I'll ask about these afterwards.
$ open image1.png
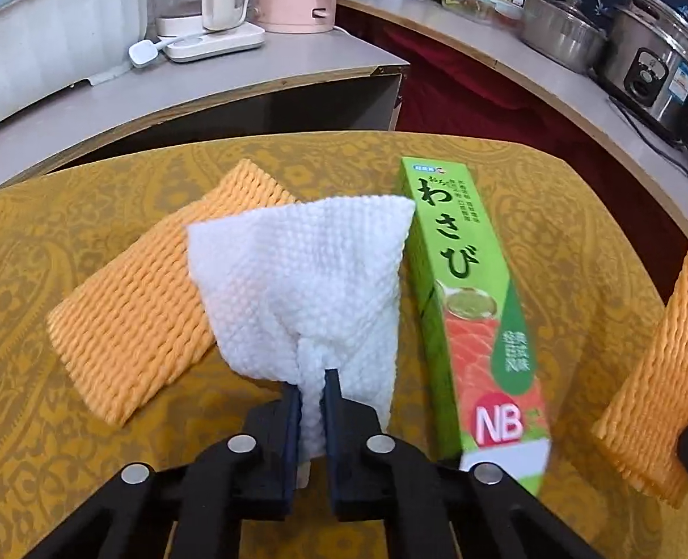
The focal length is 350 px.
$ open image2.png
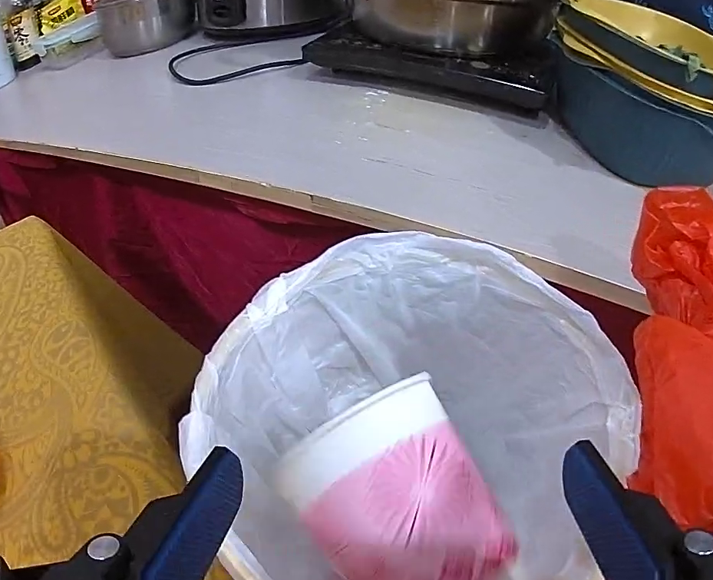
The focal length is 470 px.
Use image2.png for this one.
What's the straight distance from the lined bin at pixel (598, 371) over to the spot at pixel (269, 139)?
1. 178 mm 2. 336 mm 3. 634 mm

2

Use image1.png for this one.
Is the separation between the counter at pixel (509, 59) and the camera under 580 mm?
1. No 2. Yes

2

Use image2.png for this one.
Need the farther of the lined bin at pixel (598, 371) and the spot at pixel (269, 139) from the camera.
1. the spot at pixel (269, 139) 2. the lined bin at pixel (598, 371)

1

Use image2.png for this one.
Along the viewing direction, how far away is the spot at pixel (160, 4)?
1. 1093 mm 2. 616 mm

2

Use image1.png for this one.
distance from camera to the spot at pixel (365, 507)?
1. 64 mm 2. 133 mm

1

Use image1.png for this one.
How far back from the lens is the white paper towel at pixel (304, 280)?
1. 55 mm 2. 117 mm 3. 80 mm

2

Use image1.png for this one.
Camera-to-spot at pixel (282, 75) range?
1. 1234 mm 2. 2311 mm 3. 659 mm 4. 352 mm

4

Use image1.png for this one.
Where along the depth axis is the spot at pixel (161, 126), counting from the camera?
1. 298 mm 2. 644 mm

1

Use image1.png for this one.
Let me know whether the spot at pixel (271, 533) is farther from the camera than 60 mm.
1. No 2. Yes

2

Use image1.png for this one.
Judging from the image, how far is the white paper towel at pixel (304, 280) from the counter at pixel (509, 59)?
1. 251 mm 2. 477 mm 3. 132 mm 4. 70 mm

2

